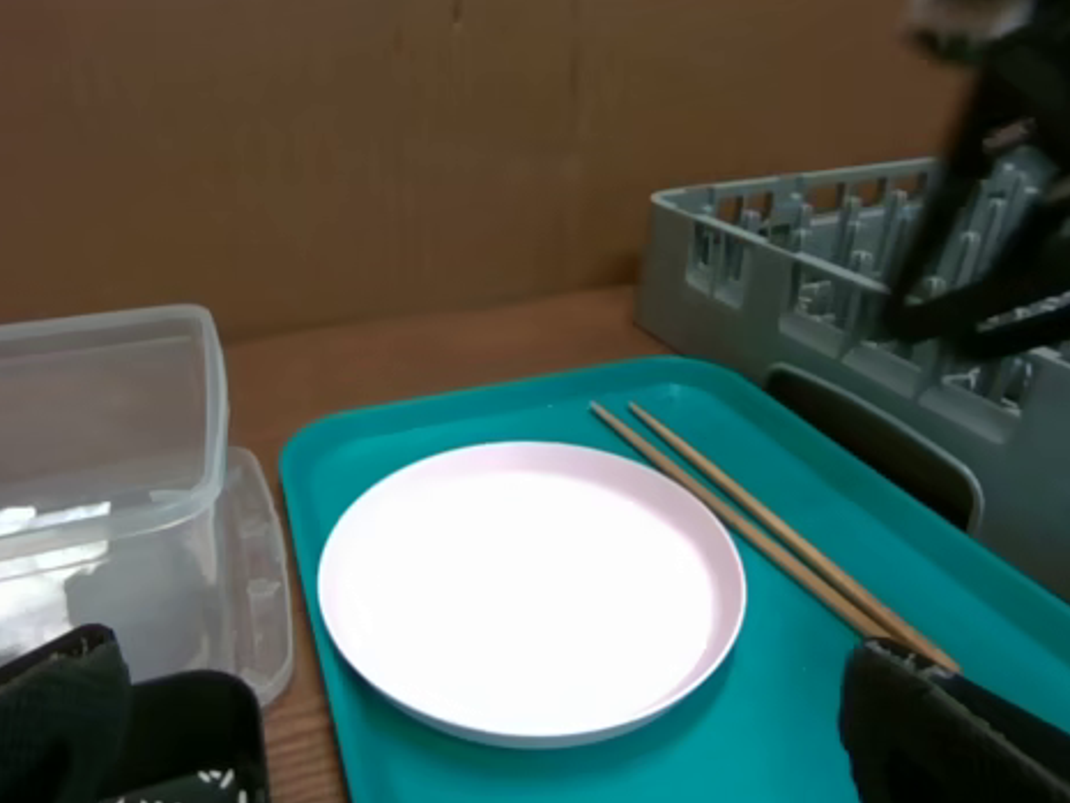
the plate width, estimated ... 7.1 inches
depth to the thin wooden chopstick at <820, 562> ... 13.9 inches
